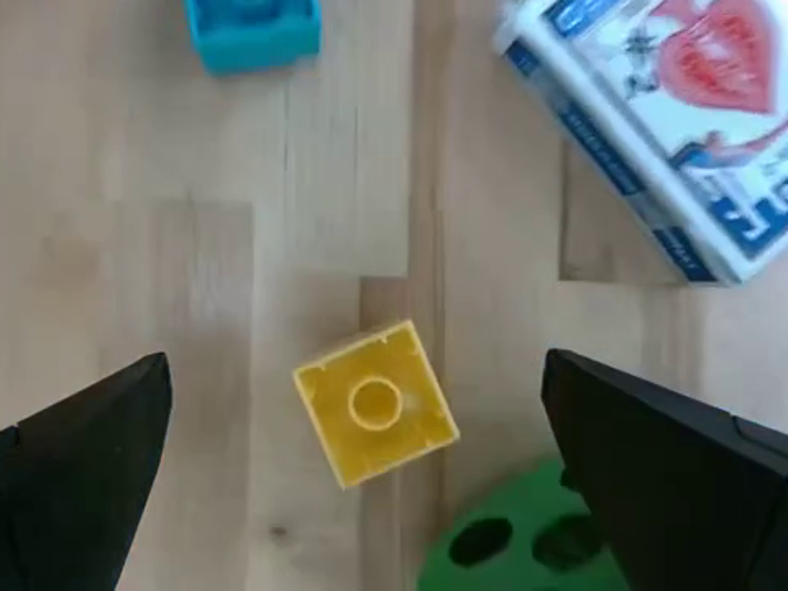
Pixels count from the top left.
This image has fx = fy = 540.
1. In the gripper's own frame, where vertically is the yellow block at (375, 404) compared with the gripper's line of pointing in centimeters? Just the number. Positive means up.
-2.4
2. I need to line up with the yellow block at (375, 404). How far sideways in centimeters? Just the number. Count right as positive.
+0.5
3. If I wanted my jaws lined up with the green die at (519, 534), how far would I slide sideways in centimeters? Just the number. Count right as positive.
+4.6
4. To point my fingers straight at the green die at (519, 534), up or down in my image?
down
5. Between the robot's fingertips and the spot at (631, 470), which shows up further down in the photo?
the spot at (631, 470)
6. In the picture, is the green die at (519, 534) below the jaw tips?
yes
